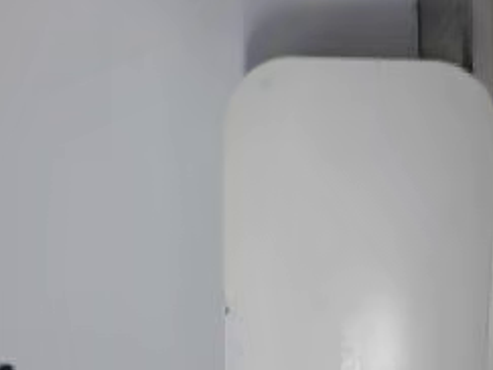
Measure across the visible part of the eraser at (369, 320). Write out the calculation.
True size ≈ 6.5 cm
Edge pixels: (226, 317), (490, 323)
Apparent size = √((490 - 226)² + (323 - 317)²) = 264 px
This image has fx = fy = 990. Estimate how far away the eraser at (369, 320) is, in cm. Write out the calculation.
Depth = focal length · true size / apparent size = 990 · 6.5 / 264 = 24.4 cm
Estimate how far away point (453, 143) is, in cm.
23.1
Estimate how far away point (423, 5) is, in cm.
24.6
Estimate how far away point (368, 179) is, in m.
0.24
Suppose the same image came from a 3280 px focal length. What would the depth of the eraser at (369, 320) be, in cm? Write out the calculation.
Depth = focal length · true size / apparent size = 3280 · 6.5 / 264 = 80.8 cm
